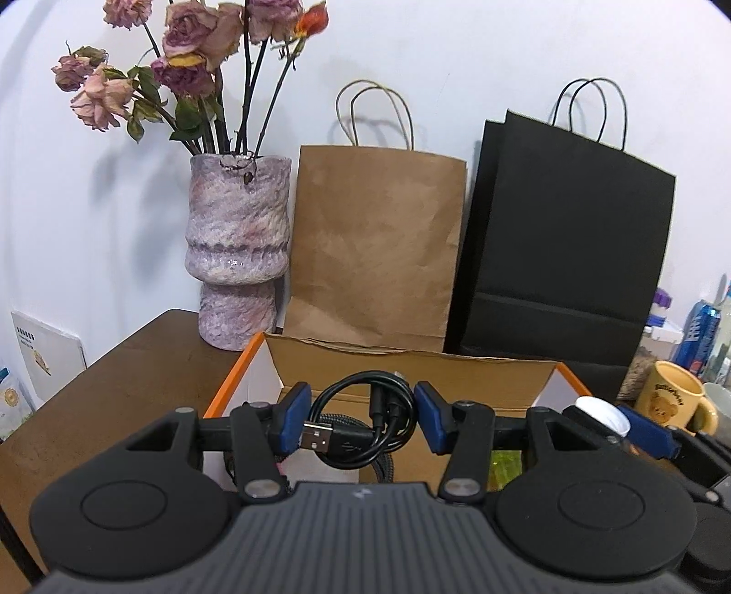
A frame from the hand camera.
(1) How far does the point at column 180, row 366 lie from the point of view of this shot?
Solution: Roughly 356 mm.
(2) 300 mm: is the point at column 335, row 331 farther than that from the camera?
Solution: Yes.
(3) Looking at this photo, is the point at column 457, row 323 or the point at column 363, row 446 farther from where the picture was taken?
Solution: The point at column 457, row 323 is farther.
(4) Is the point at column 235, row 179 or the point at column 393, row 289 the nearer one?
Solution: That's the point at column 235, row 179.
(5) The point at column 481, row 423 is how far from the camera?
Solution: Its depth is about 89 mm.
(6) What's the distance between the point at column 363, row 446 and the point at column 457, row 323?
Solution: Around 290 mm.
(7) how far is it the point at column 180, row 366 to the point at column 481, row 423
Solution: Somewhere around 368 mm.
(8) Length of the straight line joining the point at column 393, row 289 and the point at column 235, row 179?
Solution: Roughly 214 mm.
